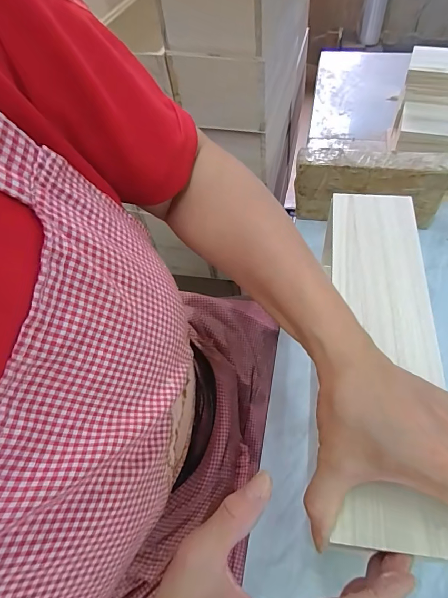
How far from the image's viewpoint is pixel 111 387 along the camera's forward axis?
7.88 inches

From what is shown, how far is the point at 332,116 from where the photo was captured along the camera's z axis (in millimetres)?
746

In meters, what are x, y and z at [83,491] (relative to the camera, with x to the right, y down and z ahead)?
(-0.069, 0.099, 0.188)

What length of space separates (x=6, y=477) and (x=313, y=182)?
475mm

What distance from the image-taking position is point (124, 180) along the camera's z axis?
0.261 meters

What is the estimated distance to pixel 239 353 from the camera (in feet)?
1.861

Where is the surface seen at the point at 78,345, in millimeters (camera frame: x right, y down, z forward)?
(-71, 24, 188)

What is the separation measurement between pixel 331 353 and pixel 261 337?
15.16 inches

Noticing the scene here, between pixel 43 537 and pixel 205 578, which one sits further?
pixel 205 578

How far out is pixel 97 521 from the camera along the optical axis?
0.618 feet

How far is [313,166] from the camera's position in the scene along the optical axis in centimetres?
48.4

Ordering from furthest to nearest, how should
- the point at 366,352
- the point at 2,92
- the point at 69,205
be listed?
the point at 366,352, the point at 69,205, the point at 2,92

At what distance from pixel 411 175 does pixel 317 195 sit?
12.9 cm

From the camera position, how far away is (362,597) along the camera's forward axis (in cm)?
18.0

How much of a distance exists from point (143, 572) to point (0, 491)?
10.09 inches

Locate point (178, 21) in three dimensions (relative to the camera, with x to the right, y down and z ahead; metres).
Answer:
(-0.048, -0.324, 0.427)

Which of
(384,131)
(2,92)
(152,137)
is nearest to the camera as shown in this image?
(2,92)

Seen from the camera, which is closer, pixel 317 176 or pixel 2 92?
pixel 2 92

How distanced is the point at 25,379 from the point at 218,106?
1.460 ft

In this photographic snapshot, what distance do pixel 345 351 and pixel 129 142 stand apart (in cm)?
19.0

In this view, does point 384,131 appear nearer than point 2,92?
No

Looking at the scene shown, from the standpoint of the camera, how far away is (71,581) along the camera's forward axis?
0.183m

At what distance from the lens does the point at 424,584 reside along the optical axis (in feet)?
0.917
